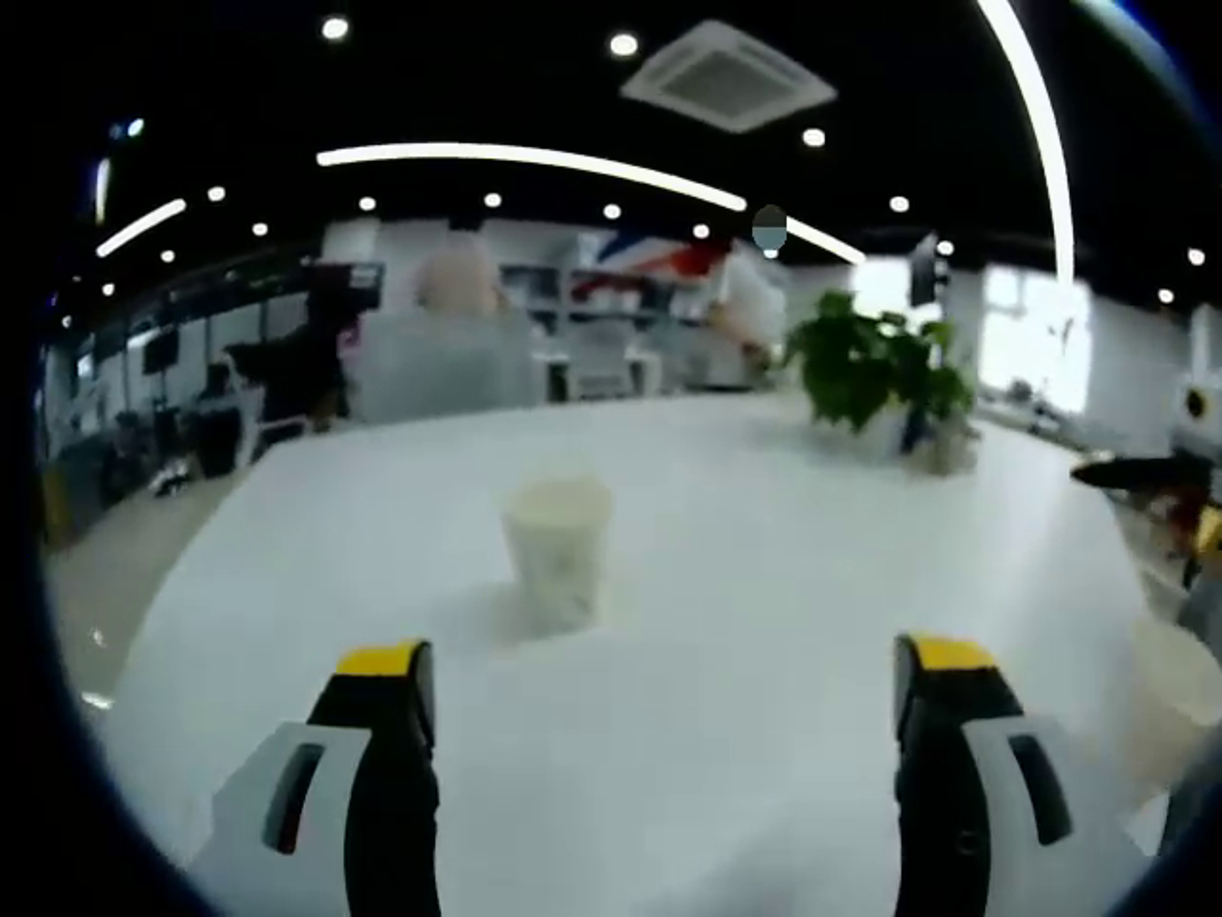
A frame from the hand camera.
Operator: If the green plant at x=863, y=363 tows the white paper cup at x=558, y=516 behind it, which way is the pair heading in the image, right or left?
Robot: Right.
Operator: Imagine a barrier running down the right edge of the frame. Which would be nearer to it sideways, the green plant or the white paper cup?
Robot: The green plant.
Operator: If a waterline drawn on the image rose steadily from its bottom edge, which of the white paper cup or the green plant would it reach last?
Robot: The green plant.
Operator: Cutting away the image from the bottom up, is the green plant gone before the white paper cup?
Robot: No.
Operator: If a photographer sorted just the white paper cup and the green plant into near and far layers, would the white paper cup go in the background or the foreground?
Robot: The foreground.
